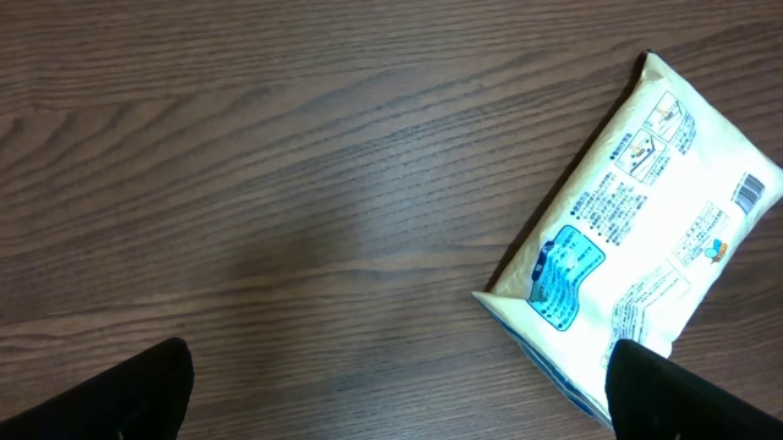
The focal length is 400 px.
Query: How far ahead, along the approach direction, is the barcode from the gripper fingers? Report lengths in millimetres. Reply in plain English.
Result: 168 mm forward.
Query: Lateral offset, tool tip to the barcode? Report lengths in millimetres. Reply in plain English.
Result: About 233 mm to the right.
